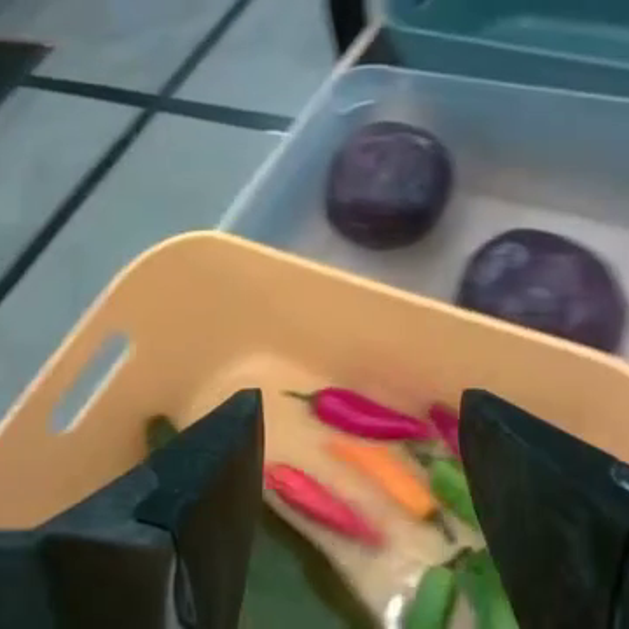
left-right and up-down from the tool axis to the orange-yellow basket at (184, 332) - 6.7 centimetres to the left, 3.7 centimetres down
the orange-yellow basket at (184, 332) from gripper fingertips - 15.9 centimetres
